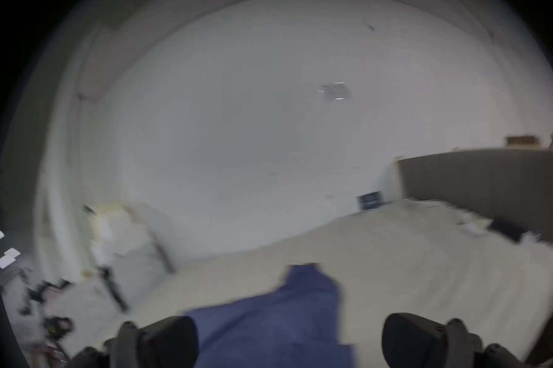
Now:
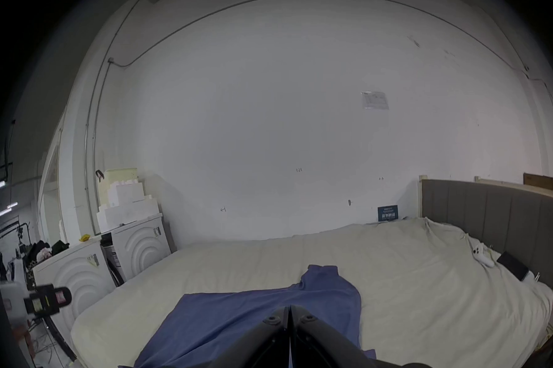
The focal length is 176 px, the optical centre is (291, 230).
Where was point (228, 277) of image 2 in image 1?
[218, 289]
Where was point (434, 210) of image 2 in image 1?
[415, 189]
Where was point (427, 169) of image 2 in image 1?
[401, 149]
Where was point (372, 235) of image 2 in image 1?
[354, 225]
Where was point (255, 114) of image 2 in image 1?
[223, 128]
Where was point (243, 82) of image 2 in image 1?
[208, 99]
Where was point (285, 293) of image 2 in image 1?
[267, 296]
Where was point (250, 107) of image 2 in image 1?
[218, 122]
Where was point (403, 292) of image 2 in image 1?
[385, 278]
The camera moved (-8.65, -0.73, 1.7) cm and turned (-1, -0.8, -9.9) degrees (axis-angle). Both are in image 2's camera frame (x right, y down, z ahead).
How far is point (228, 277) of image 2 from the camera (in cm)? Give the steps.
Match in image 1: (218, 289)
Lens distortion: too large to triangulate
Depth by eye ≈ 74.8 cm
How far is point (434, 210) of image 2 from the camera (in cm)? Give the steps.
Match in image 1: (415, 189)
Lens distortion: too large to triangulate
Depth by eye ≈ 94.1 cm
